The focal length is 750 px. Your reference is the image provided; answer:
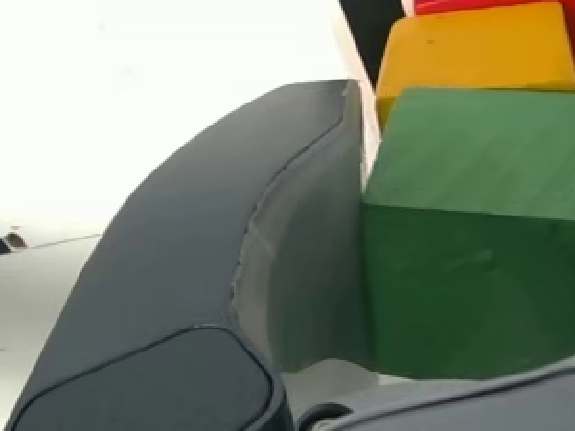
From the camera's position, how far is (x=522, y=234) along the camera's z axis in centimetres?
10.9

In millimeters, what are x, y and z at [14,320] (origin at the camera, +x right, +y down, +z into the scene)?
(-121, 46, 349)

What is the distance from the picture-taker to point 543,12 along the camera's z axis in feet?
0.53

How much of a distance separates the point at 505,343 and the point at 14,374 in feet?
1.01

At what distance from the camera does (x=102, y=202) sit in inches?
11.51

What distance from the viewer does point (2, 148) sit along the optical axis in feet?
0.94

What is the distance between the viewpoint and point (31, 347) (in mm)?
358

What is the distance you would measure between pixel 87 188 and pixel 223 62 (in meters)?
0.08

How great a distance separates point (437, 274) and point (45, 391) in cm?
6.3

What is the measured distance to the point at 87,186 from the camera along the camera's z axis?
289mm

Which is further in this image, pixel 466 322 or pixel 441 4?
pixel 441 4

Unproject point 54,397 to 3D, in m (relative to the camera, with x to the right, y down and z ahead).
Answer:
(-0.022, 0.017, 0.074)

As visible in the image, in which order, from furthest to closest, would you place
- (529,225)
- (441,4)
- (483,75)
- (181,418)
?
(441,4) → (483,75) → (529,225) → (181,418)

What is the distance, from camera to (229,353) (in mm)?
74

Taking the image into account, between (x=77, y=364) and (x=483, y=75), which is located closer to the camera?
(x=77, y=364)

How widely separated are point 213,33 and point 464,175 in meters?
0.14

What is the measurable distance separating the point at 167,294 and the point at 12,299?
28.0cm

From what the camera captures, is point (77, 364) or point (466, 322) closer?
point (77, 364)

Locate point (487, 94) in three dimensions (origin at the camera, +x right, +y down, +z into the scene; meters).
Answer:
(0.036, -0.022, 0.131)

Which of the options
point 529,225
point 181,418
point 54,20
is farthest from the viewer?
point 54,20

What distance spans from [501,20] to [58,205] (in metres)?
0.20

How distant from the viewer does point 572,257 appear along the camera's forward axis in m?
0.11

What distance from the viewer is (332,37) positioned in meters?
0.23
